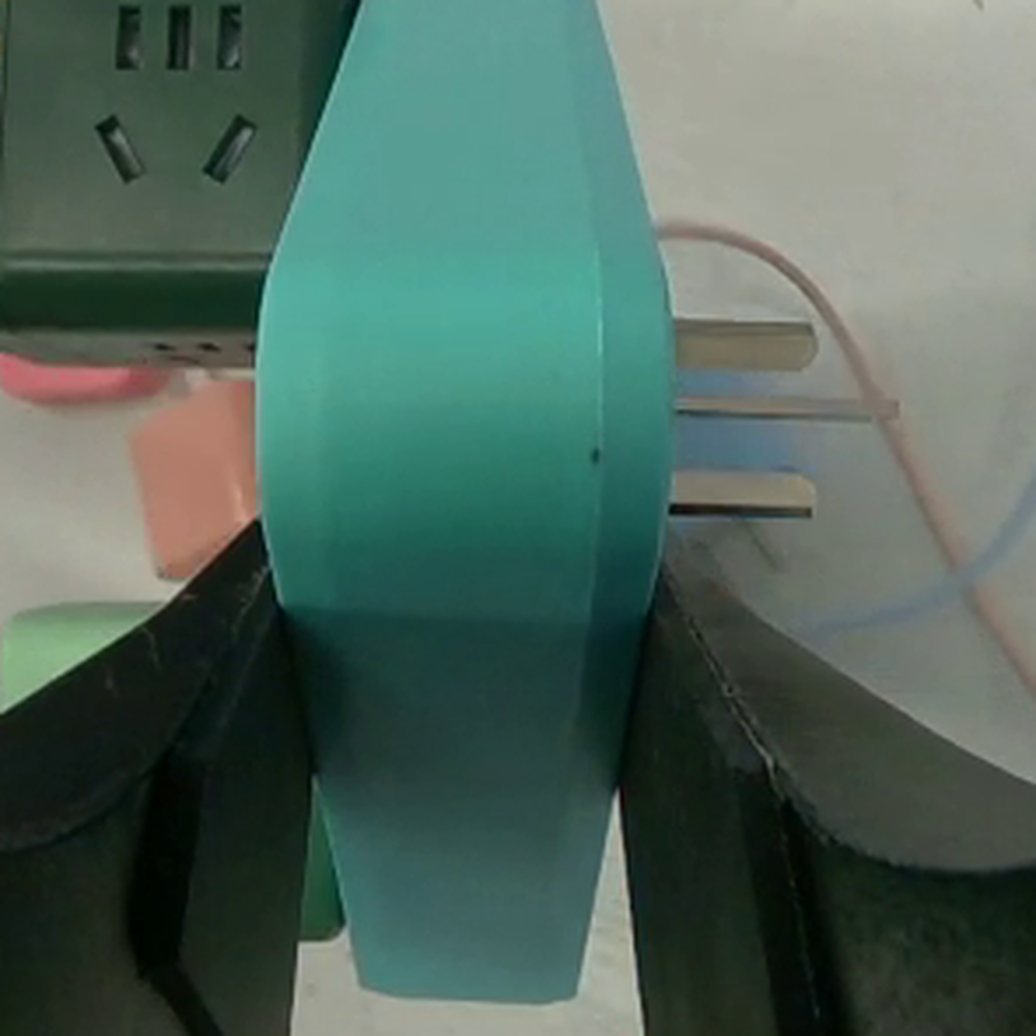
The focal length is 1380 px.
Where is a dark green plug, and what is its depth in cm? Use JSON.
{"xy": [120, 64], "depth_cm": 17.0}
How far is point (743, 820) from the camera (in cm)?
8.3
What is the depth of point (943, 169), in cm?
30.4
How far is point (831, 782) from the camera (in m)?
0.08
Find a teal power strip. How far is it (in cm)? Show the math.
Pixel: (463, 334)
Opposite edges: (260, 469), (670, 469)
Apparent size = 670 − 260 = 410 px
Real size ≈ 3.1 cm
Distance = focal length × real size / apparent size = 1380 × 3.1 / 410 = 10.4 cm
